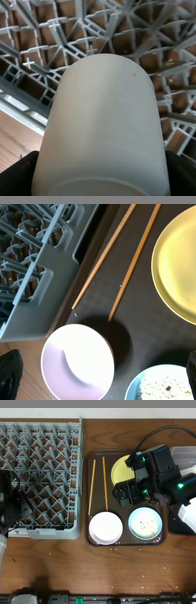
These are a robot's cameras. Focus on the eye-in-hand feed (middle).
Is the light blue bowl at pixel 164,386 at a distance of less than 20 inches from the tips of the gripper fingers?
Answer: yes
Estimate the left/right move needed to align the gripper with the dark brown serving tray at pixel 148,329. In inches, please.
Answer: right by 2.8 inches
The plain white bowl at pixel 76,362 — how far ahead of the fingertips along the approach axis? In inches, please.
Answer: about 6.4 inches
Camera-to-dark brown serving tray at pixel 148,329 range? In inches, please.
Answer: about 10.9 inches
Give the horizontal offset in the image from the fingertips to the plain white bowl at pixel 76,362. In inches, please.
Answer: left by 1.8 inches
